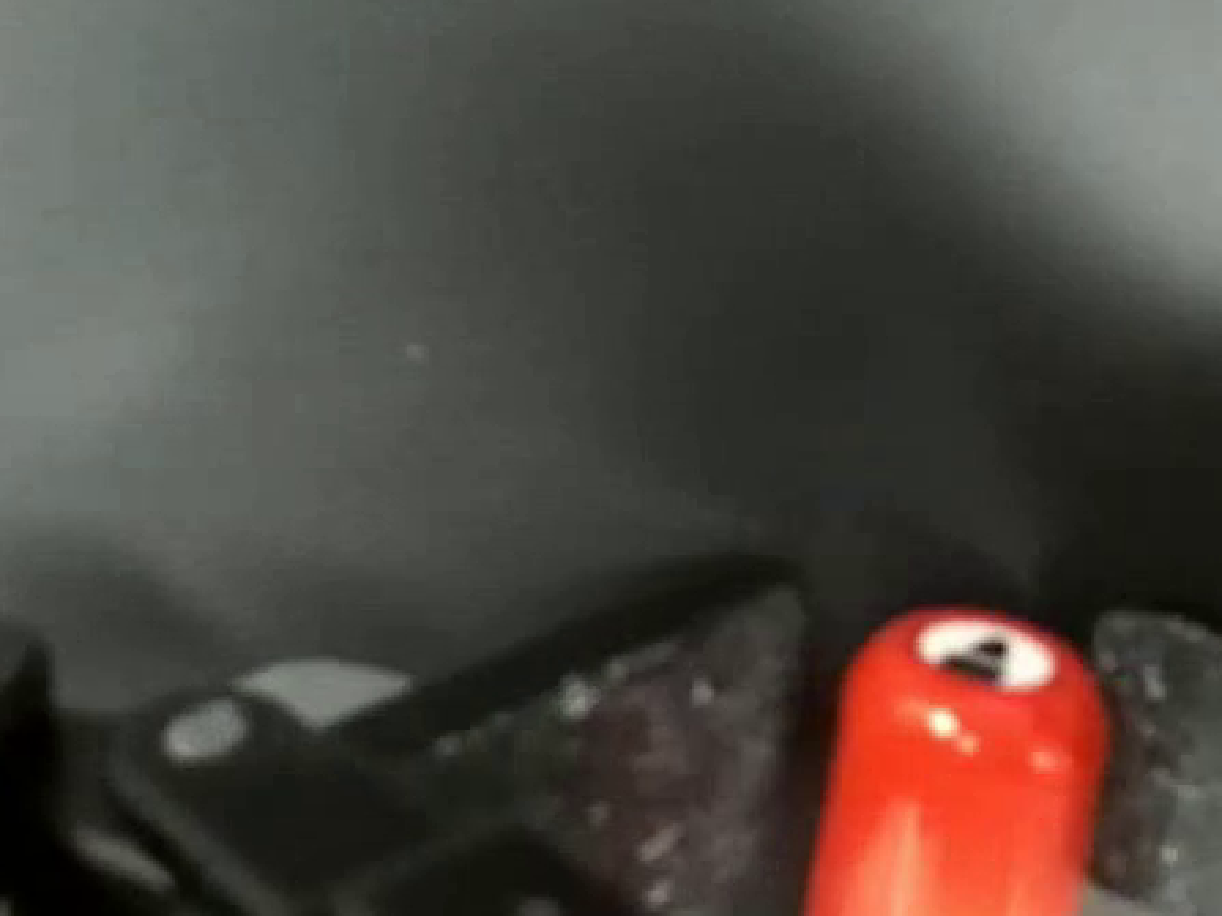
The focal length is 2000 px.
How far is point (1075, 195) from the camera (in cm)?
13.6
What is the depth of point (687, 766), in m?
0.137
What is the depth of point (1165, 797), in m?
0.143
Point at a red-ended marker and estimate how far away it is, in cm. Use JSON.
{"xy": [958, 824], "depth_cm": 13.3}
